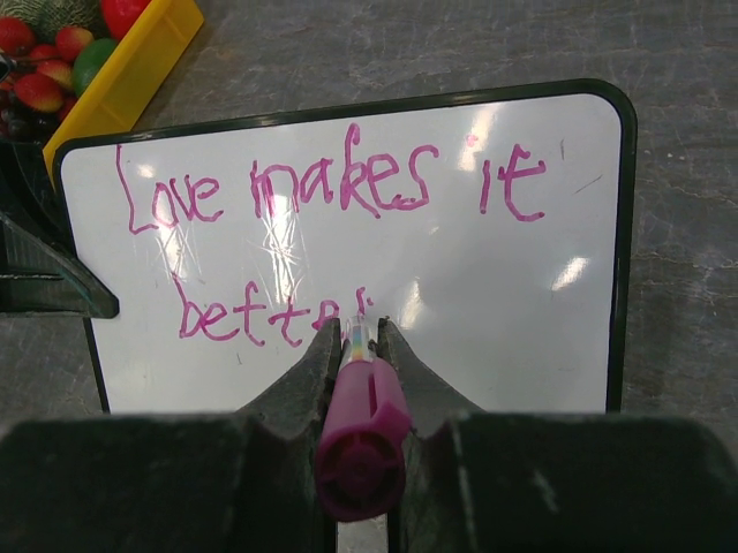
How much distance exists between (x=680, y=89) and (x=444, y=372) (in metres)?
0.278

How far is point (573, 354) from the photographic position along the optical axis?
0.195m

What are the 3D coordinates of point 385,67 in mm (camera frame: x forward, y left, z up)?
(414, -17, 194)

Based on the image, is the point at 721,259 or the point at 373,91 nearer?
the point at 721,259

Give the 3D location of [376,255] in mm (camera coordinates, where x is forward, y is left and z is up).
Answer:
(211, -4, 10)

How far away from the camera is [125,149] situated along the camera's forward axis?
241 mm

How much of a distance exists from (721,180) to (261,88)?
39.7 cm

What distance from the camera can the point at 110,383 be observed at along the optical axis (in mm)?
285

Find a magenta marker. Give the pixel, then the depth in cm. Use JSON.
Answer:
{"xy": [360, 421], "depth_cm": 7.5}

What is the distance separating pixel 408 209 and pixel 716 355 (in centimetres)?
19.5

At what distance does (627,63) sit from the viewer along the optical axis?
0.338 metres

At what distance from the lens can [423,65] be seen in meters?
0.401

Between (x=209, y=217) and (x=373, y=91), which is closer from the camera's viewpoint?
(x=209, y=217)

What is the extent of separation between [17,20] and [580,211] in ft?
1.988

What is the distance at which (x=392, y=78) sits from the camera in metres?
0.405

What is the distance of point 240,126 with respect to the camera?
0.218 metres

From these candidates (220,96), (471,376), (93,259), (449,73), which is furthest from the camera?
(220,96)

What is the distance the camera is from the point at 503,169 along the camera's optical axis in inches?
7.39
